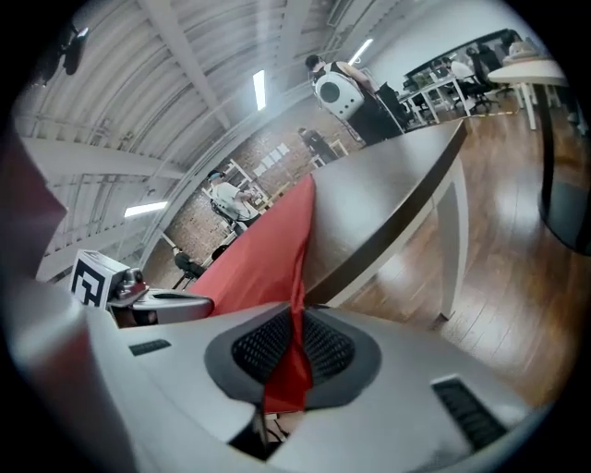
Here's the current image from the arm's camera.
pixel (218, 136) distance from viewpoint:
3099 mm
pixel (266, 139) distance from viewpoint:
3399 mm
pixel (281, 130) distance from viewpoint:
3399 mm
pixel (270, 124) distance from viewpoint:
3294 mm
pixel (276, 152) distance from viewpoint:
3547 mm
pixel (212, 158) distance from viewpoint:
3158 mm
